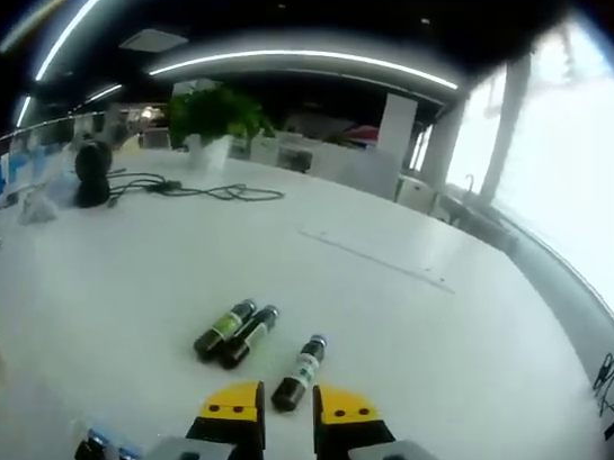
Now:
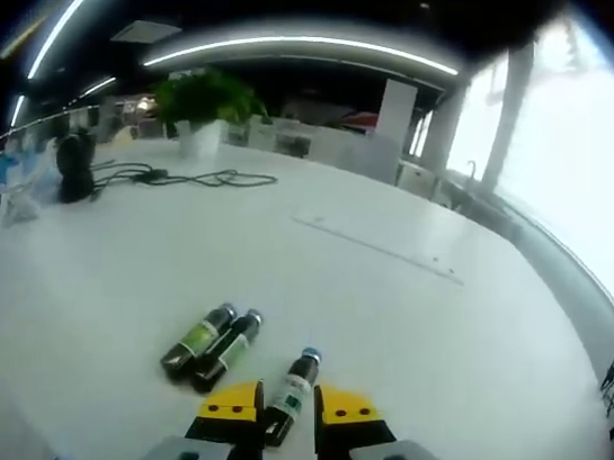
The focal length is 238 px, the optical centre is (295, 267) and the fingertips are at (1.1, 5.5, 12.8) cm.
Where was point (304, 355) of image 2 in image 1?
[314, 340]
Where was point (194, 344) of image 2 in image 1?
[223, 330]
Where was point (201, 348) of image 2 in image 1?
[229, 333]
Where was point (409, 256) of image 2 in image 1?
[409, 269]
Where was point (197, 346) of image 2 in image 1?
[226, 332]
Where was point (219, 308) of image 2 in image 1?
[241, 303]
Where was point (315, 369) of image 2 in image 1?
[324, 351]
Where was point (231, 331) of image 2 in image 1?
[253, 320]
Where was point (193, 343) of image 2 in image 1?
[222, 329]
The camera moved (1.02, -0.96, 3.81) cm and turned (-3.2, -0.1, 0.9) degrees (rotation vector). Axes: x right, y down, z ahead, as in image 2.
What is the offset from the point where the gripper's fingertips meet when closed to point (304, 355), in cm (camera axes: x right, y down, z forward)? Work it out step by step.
Match in image 1: (314, 340)
Lens distortion: small
Without the rotation = (314, 340) rotated by (3.2, 0.1, -0.9) degrees = (315, 325)
Disparity in y = 325 − 355 = -30 px
Pixels from centre = 325 − 267 = 58 px
Depth = (focal length × move down − pixels from centre × move ahead) / disparity = (238 × (-0.96) − 58 × 3.81) / (-30) = (-228.48 − 220.98) / (-30) = -449.46 / (-30) = 15.0 cm
Right of the camera ≈ 0.6 cm
Down from the camera ≈ 5.9 cm
From the fingertips = (right, down, depth) − fingertips = (0.6, 5.9, 15.0) − (1.1, 5.5, 12.8) = (-0.5, 0.4, 2.2) cm
Between the fingers? no
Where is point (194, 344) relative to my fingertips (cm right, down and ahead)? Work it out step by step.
Match in image 1: (223, 330)
Lens distortion: too large to triangulate
Depth ≈ 13.5 cm
Right of the camera ≈ -6.4 cm
Down from the camera ≈ 4.9 cm
From the fingertips = (right, down, depth) − fingertips = (-6.4, 4.9, 13.5) − (1.1, 5.5, 12.8) = (-7.5, -0.6, 0.7) cm
Between the fingers? no
